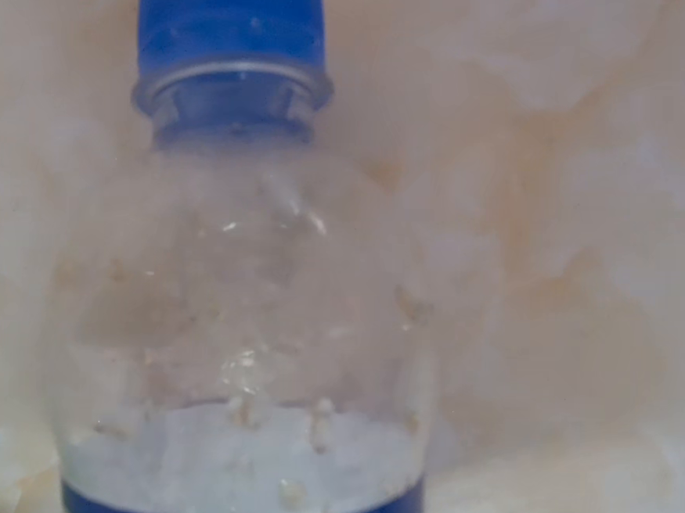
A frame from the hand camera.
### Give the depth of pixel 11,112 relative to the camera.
Maybe 10.6 centimeters.

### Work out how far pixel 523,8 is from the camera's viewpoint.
Depth: 11.4 centimeters.

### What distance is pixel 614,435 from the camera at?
12.1 centimeters, roughly.

